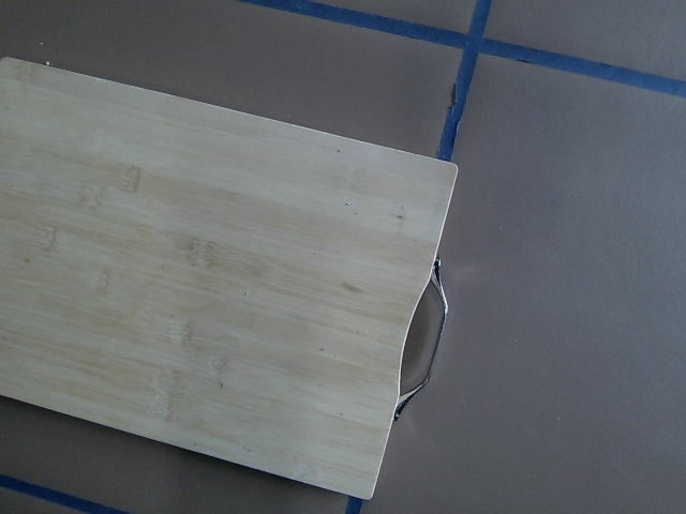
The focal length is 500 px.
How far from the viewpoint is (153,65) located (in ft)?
1.18

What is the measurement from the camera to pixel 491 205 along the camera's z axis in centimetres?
34.8

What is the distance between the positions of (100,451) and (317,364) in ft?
0.59

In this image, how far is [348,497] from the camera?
359mm

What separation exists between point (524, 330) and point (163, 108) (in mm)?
301

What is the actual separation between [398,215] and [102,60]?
24.5cm

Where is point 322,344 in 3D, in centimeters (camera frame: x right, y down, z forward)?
(-1.6, 6.3, 34.8)

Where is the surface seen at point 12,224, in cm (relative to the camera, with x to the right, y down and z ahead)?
(-24.4, -2.3, 36.3)

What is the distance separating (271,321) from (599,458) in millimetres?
251

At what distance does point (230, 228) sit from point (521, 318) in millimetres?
215

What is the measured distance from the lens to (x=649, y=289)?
344 millimetres

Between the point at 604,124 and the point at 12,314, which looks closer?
the point at 604,124

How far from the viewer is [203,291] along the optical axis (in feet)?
1.16

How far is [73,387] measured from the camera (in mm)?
363

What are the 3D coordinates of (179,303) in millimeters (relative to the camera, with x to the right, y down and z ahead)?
(-118, 34, 354)

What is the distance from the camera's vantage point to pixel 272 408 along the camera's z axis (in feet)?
1.15

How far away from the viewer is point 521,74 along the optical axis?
13.56 inches

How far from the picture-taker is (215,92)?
0.36 meters

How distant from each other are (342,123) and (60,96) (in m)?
0.21
